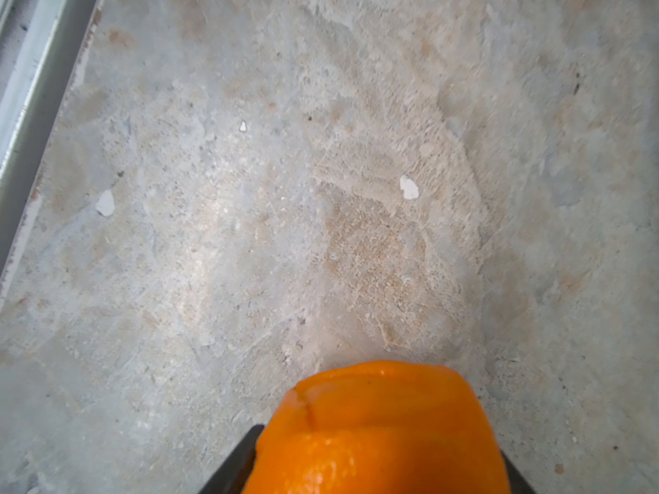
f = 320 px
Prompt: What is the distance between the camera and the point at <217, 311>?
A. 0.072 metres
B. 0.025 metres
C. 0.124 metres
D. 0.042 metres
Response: C. 0.124 metres

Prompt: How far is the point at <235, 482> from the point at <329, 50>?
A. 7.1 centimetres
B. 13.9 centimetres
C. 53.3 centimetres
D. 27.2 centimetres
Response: B. 13.9 centimetres

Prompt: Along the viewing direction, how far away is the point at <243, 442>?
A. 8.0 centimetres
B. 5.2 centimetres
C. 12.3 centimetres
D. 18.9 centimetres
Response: A. 8.0 centimetres

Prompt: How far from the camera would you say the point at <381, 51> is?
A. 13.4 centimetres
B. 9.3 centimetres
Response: A. 13.4 centimetres

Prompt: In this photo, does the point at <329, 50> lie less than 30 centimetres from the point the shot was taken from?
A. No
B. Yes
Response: B. Yes

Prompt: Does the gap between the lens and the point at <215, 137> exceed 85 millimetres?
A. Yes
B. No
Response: A. Yes

